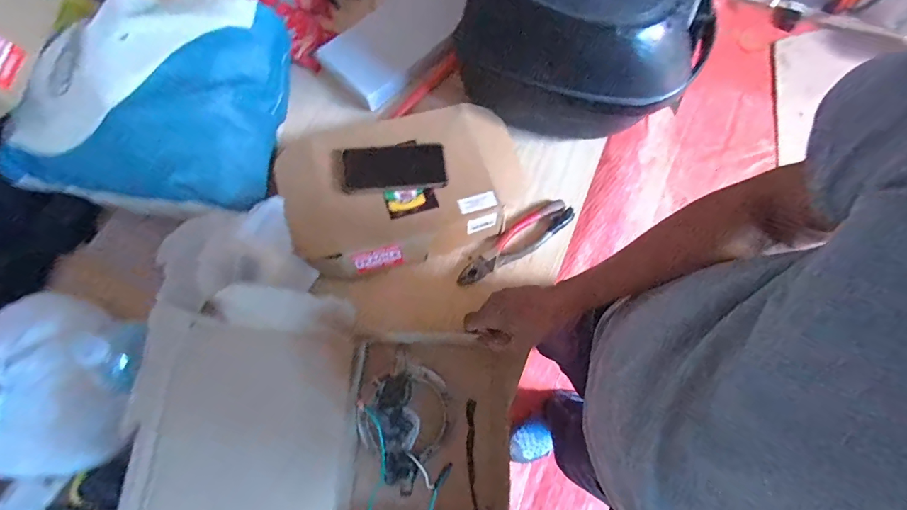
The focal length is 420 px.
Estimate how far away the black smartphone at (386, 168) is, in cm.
65.7
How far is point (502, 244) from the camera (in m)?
0.700
